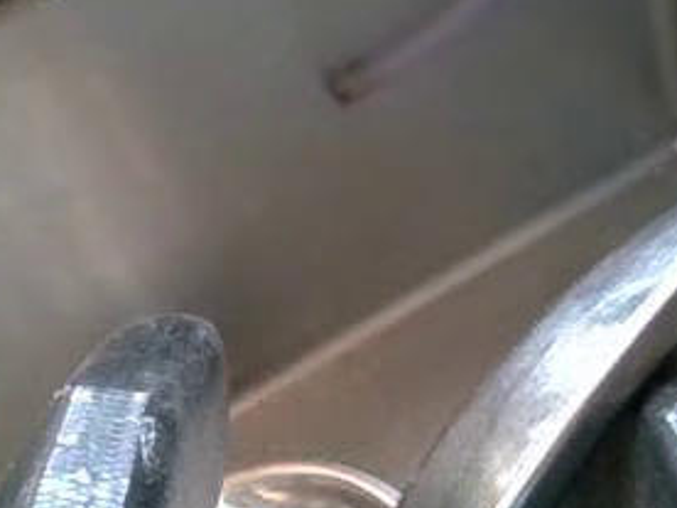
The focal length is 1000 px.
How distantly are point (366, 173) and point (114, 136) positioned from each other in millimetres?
107

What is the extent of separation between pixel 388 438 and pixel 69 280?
0.490ft

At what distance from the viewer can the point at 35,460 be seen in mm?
68

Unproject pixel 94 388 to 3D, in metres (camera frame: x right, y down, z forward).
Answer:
(-0.019, 0.011, 0.076)

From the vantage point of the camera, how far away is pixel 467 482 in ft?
0.276

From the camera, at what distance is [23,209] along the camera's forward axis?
0.366 metres

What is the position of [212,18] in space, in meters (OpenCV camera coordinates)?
(-0.045, -0.084, 0.352)

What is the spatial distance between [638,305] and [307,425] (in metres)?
0.363

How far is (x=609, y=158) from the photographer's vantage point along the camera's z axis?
0.452 m

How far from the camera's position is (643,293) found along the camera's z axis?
85 millimetres

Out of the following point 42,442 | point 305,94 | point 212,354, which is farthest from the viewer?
point 305,94

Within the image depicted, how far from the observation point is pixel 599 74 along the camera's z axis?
1.394 feet

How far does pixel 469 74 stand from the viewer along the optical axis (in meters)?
0.401

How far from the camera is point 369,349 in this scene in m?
0.451

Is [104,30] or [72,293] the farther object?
[72,293]

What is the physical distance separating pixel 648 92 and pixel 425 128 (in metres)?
0.108

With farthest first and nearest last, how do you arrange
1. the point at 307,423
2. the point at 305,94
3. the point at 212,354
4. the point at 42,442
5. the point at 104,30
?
the point at 307,423, the point at 305,94, the point at 104,30, the point at 212,354, the point at 42,442

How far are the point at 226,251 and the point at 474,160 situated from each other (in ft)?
0.373

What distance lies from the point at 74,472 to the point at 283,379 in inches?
15.35

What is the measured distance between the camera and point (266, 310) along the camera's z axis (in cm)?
43.1

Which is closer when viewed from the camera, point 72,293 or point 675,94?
point 72,293

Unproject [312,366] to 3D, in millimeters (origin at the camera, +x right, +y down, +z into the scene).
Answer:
(-12, 53, 454)

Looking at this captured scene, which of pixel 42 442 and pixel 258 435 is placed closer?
pixel 42 442
